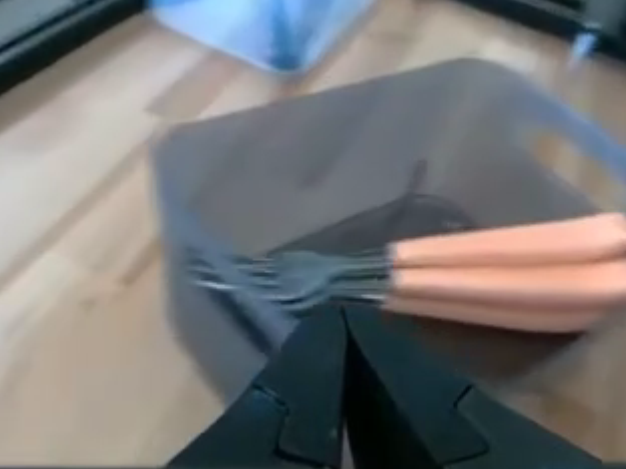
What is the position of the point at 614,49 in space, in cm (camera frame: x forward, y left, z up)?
(56.7, -26.0, 16.0)

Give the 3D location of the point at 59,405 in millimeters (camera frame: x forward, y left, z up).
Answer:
(235, 93, -63)

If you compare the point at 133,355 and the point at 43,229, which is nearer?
the point at 133,355

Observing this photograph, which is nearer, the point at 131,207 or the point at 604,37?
the point at 131,207

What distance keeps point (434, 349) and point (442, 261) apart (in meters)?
0.04

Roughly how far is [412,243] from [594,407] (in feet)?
0.36

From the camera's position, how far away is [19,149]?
33.0 centimetres

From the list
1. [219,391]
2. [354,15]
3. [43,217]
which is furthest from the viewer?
[354,15]

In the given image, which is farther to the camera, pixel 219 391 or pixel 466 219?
pixel 466 219

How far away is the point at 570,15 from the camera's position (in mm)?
581

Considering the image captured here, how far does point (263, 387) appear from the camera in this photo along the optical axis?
73mm

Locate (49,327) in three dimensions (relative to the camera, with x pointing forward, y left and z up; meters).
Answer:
(0.257, 0.106, -0.038)

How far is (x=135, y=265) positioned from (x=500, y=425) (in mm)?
246

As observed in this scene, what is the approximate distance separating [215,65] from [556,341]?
0.27 m

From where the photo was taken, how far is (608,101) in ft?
1.68

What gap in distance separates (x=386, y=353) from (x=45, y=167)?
28.5 cm

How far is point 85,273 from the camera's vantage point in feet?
0.92

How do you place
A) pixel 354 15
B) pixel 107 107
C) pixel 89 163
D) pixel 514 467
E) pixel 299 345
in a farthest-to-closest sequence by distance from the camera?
pixel 354 15 > pixel 107 107 > pixel 89 163 > pixel 299 345 > pixel 514 467

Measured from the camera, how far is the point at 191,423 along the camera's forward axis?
0.794 ft

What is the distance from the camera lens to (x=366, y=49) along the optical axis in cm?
49.0

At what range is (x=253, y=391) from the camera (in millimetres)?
73

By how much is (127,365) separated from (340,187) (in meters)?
0.14

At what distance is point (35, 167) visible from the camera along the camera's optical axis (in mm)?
322
